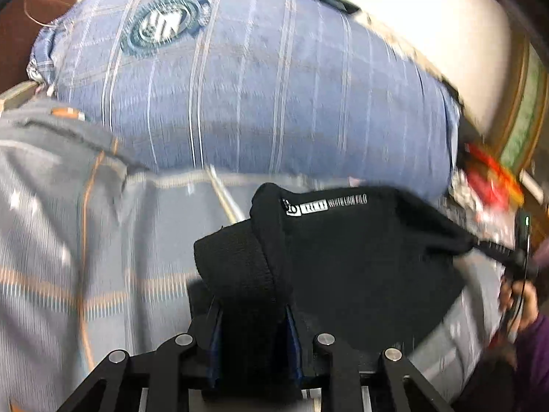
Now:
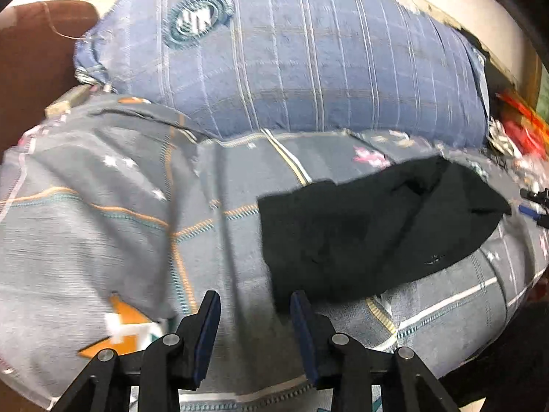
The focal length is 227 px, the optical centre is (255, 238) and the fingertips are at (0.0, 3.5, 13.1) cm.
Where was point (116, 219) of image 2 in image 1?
[9, 293]
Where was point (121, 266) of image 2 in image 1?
[16, 364]
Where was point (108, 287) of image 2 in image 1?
[4, 392]
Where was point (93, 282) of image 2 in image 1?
out of view
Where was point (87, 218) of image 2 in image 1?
out of view
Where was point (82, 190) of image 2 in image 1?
out of view
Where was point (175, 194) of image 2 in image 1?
[87, 255]
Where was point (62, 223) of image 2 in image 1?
out of view
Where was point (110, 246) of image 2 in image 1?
[2, 336]
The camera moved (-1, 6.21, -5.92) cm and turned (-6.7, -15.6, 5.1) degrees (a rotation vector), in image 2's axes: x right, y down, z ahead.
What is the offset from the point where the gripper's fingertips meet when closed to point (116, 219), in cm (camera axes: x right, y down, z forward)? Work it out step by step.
Same point in image 1: (9, 293)
Lens distortion: too large to triangulate
Depth by eye ≈ 20.0 cm
Right of the camera ≈ -14.2 cm
Down from the camera ≈ -1.9 cm
Offset = (right, down, depth) - fingertips = (-14.2, -1.9, 20.0) - (0.0, 3.5, 13.1) = (-14.2, -5.4, 6.9) cm
If I closed now, would that point be between the fingertips? no
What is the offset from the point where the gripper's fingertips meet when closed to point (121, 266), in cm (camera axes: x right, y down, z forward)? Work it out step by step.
Same point in image 1: (16, 364)
Lens distortion: too large to triangulate
Depth by eye ≈ 17.2 cm
Right of the camera ≈ -11.7 cm
Down from the camera ≈ 2.5 cm
Offset = (right, down, depth) - fingertips = (-11.7, 2.5, 17.2) - (0.0, 3.5, 13.1) = (-11.7, -1.0, 4.1) cm
If I closed now, would that point be between the fingertips? no
